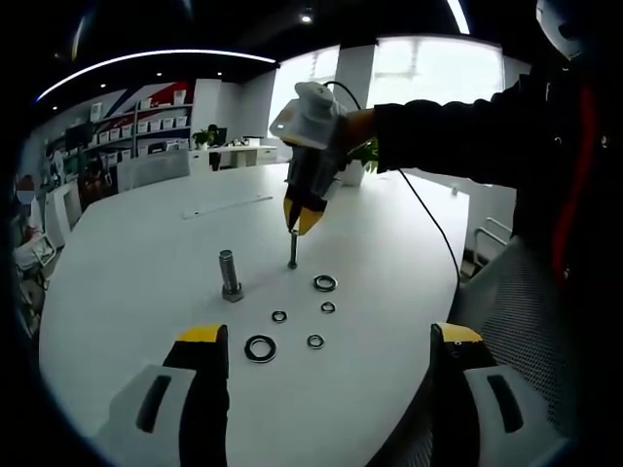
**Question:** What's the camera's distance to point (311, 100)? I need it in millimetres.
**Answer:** That's 171 millimetres.

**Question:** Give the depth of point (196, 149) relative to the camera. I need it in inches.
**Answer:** Close to 106.4 inches.

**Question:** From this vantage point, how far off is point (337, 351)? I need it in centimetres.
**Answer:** It's 20.1 centimetres away.

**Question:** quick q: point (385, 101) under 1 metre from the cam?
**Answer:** nope

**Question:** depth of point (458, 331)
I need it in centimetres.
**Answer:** Roughly 8.3 centimetres.

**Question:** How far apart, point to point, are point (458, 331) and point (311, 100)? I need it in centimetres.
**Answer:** Straight line: 22.1 centimetres.

